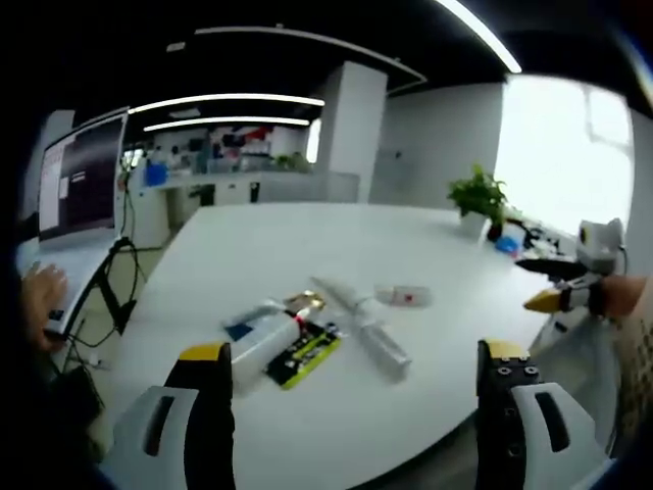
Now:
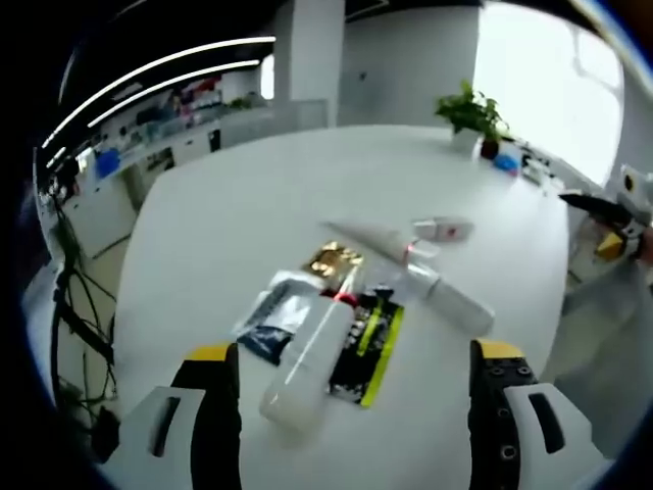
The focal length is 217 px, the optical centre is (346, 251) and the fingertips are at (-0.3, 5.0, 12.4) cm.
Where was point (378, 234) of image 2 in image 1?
[342, 289]
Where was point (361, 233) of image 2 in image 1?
[332, 287]
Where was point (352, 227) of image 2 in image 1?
[328, 282]
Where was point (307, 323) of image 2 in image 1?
[267, 323]
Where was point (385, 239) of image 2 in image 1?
[346, 293]
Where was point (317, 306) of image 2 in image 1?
[279, 319]
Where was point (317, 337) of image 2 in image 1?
[272, 337]
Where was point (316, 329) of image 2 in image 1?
[274, 331]
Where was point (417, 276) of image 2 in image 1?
[357, 320]
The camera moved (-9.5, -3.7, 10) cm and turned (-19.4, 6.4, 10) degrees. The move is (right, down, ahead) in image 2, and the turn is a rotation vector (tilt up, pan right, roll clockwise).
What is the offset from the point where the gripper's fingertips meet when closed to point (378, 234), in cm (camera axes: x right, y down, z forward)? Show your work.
In image 1: (342, 289)
Lens distortion: small
Without the rotation = (342, 289) rotated by (19.4, -6.4, -10) degrees = (318, 217)
Shift in x = 318 − 378 = -60 px
Pixels from centre = 318 − 346 = -28 px
Depth = (focal length × move right − pixels from centre × move ahead) / shift = (217 × (-9.5) − (-28) × 10) / (-60) = (-2061.5 − (-280)) / (-60) = -1781.5 / (-60) = 29.7 cm
Right of the camera = (x − centre x) × depth / focal length = (378 − 346) × 29.7 / 217 = 4.4 cm
Down from the camera = (y − centre y) × depth / focal length = (234 − 251) × 29.7 / 217 = -2.3 cm
From the fingertips = (right, down, depth) − fingertips = (4.4, -2.3, 29.7) − (-0.3, 5.0, 12.4) = (4.7, -7.3, 17.3) cm
Between the fingers? no
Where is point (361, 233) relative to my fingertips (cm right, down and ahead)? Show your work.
In image 1: (332, 287)
Lens distortion: small
Without the rotation = (332, 287) rotated by (19.4, -6.4, -10) degrees = (307, 217)
Shift in x = 307 − 361 = -54 px
Pixels from centre = 307 − 346 = -39 px
Depth = (focal length × move right − pixels from centre × move ahead) / shift = (217 × (-9.5) − (-39) × 10) / (-54) = (-2061.5 − (-390)) / (-54) = -1671.5 / (-54) = 31.0 cm
Right of the camera = (x − centre x) × depth / focal length = (361 − 346) × 31.0 / 217 = 2.1 cm
Down from the camera = (y − centre y) × depth / focal length = (233 − 251) × 31.0 / 217 = -2.6 cm
From the fingertips = (right, down, depth) − fingertips = (2.1, -2.6, 31.0) − (-0.3, 5.0, 12.4) = (2.4, -7.6, 18.6) cm
Between the fingers? no
